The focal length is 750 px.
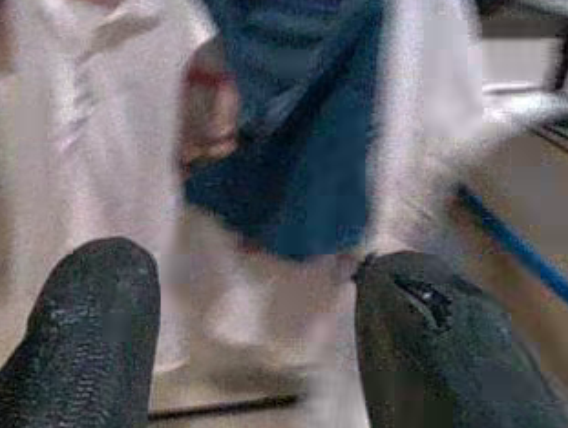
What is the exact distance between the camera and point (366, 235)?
94.2cm

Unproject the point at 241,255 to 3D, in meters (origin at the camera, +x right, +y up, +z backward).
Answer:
(-0.063, -0.062, -1.087)

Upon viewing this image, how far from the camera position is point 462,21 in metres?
0.870

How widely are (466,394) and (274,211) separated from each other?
2.918ft

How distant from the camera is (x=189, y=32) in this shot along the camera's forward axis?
2.523 ft

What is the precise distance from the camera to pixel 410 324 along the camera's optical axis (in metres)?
0.083

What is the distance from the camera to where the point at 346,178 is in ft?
3.025

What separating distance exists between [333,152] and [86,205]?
31.1cm

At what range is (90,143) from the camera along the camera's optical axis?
0.884 meters

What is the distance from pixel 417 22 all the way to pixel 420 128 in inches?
4.89

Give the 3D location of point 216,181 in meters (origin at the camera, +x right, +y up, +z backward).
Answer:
(-0.090, 0.041, -0.984)

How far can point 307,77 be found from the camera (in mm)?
848

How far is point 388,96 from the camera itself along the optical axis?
908 millimetres

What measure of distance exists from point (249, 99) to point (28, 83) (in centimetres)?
27.3

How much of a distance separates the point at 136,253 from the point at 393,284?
0.141ft

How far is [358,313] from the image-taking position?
99 mm

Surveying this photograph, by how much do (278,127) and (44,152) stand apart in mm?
300

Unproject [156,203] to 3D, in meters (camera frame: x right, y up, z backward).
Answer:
(-0.153, 0.011, -0.880)
